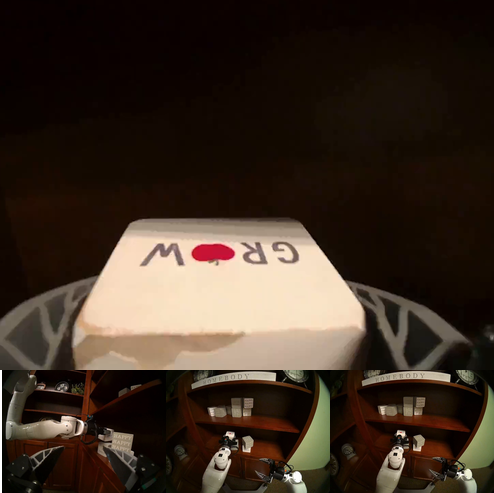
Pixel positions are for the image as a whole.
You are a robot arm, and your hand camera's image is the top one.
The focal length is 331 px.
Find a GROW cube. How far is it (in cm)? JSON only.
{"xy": [217, 357], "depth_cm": 7.6}
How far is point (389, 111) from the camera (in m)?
0.293
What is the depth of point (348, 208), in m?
0.319
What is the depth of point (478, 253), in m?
0.303
